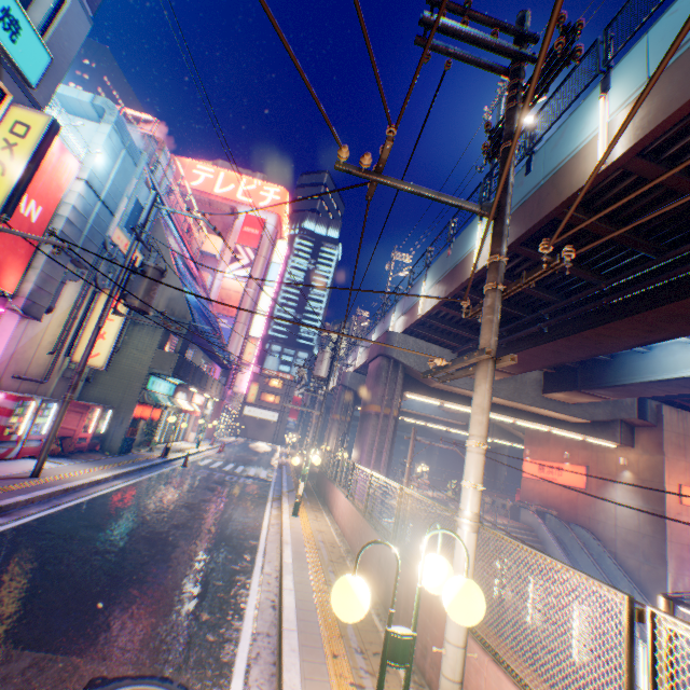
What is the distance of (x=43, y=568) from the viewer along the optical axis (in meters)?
5.81

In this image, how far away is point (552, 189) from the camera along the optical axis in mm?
8711

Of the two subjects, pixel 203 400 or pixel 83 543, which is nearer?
pixel 83 543

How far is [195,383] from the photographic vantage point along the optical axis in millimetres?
22750

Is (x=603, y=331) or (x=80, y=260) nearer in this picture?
(x=603, y=331)

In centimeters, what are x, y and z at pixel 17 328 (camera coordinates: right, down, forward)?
(-1074, -55, 1133)

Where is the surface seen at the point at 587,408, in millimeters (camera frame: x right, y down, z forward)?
(14240, 3711, 20297)

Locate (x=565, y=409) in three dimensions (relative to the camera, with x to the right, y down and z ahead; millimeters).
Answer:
(12801, 3725, 20031)

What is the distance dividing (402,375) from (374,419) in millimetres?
2942

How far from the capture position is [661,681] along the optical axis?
218cm

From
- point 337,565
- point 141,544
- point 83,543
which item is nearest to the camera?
point 83,543

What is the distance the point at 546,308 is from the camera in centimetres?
1255

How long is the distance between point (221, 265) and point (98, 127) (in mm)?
29248

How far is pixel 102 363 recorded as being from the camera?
14.0 m

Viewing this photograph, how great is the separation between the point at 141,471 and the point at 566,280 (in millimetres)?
18064

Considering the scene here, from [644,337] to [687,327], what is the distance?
1.19m

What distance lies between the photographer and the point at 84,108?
1302cm

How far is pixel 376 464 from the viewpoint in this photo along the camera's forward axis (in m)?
18.1

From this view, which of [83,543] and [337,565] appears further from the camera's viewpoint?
[337,565]

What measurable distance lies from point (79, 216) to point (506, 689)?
52.7 ft

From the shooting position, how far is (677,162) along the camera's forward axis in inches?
273

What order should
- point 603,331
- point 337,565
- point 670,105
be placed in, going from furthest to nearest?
point 603,331 → point 337,565 → point 670,105

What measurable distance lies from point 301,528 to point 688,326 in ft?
41.2
